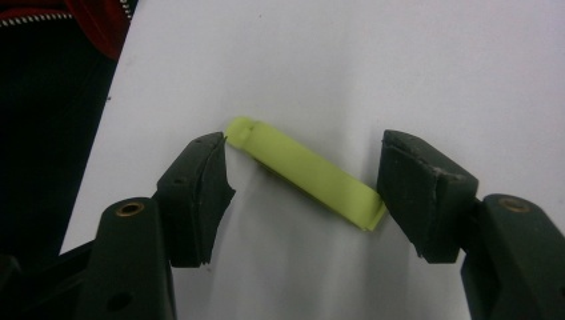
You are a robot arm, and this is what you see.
Q1. Okay, the lime-green flat stick at column 307, row 174 versus the point at column 279, row 82: which one's closer to the camera?
A1. the lime-green flat stick at column 307, row 174

Q2. Distance of the point at column 251, row 266 from the lens?
A2. 10.6 centimetres

Q3. I need to know: is the point at column 83, row 50 nearer the camera than the point at column 231, row 179 is?
A3. no

Q4. i need the depth for the point at column 197, row 292
A4. 10.7 centimetres

